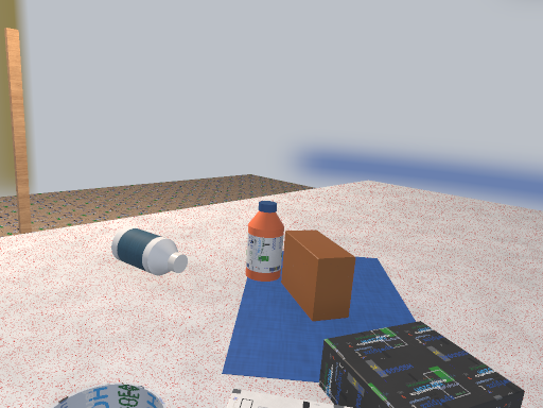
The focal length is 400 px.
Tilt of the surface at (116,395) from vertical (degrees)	7
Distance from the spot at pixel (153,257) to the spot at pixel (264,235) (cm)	17.5
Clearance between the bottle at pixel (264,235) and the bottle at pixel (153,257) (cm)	9.6
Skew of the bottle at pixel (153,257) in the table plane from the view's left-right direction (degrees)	34
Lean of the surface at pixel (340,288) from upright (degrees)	0
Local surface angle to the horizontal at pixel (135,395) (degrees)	84
